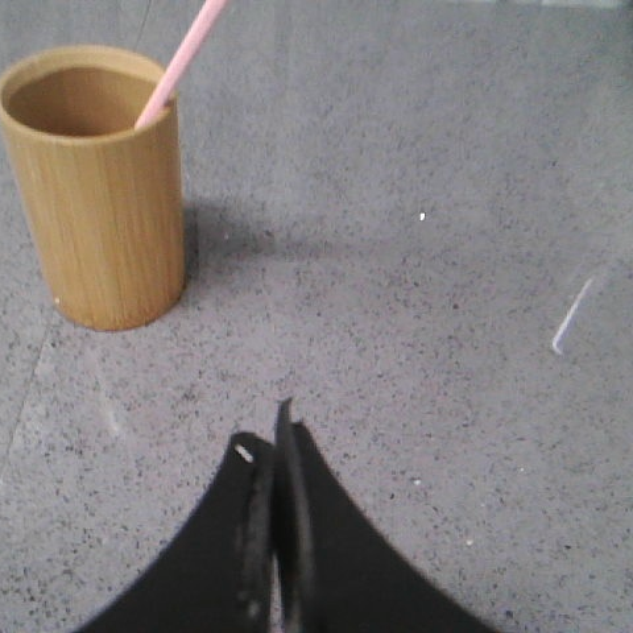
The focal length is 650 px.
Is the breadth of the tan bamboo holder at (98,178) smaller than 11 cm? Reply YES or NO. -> YES
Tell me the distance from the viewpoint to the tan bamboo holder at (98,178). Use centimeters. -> 28.7
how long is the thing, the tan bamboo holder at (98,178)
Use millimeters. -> 146
